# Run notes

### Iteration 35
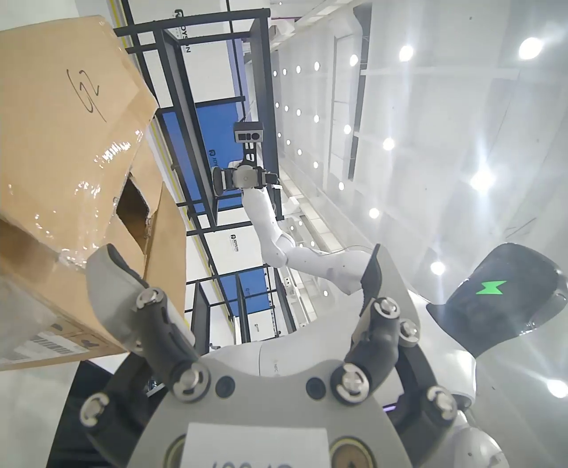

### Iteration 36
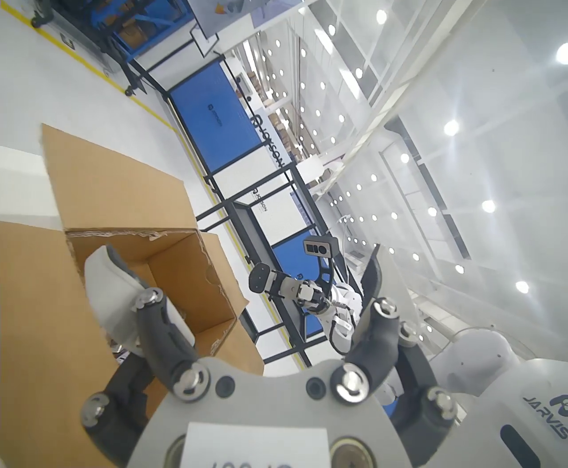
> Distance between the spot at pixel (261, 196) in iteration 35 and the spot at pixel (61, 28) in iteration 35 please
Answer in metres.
approximately 0.52 meters
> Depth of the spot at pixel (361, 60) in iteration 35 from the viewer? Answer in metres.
approximately 4.21 meters
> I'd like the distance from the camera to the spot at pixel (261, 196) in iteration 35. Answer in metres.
approximately 0.65 meters
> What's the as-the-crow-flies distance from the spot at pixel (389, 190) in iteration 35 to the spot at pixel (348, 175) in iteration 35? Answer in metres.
approximately 1.16 meters
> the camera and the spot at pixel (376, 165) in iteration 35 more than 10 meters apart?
no
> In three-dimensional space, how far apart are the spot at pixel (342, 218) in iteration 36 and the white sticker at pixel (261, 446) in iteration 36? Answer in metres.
approximately 6.16 meters
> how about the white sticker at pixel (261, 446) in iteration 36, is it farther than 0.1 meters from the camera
no
